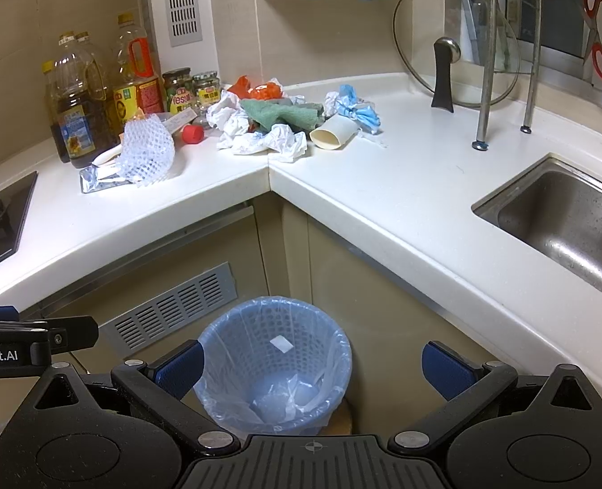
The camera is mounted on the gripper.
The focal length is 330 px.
how about the spot at pixel column 516, row 91, is it farther than 14 inches from the camera
Answer yes or no.
yes
how about the spot at pixel column 78, row 233, is it farther than 6.2 inches from the camera
Answer yes or no.
yes
how about the spot at pixel column 237, row 394, is it farther than 11 inches from the camera
Answer yes or no.
yes
